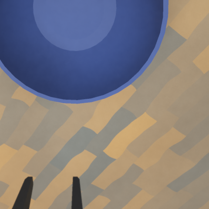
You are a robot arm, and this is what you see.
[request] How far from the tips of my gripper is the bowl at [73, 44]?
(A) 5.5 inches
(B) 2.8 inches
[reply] (A) 5.5 inches
